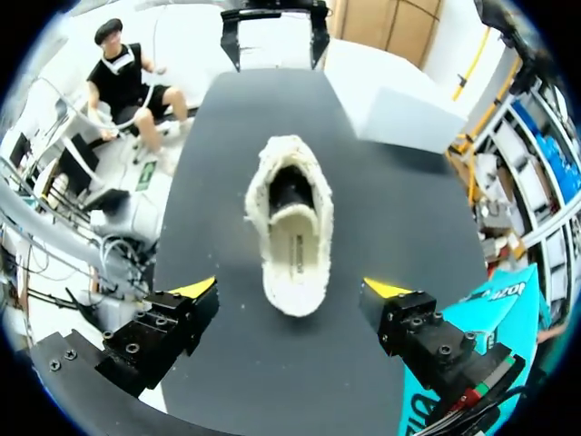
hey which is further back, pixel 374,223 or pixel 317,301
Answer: pixel 374,223
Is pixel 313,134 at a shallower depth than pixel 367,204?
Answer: No
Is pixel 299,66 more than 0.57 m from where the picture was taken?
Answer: Yes
